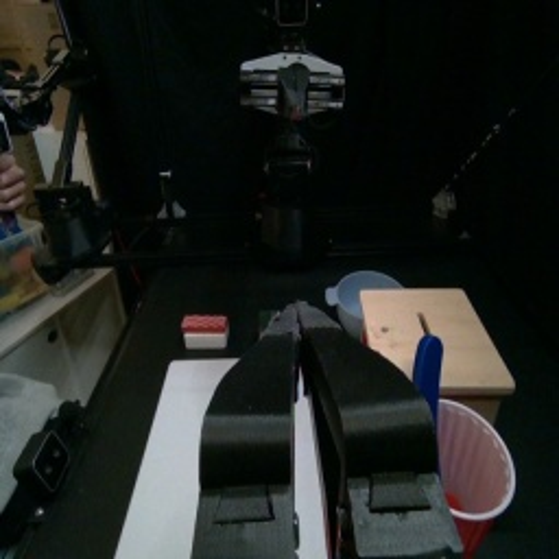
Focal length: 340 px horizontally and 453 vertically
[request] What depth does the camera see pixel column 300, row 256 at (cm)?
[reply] The camera is 74.0 cm from pixel column 300, row 256.
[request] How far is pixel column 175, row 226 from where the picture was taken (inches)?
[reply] Looks like 37.5 in.
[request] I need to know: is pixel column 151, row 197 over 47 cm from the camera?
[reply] Yes
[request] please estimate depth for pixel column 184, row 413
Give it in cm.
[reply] Depth: 49.0 cm.
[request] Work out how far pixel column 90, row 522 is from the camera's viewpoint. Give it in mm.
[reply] Depth: 386 mm.
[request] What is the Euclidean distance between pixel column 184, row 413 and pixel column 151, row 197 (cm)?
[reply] It's about 62.6 cm.
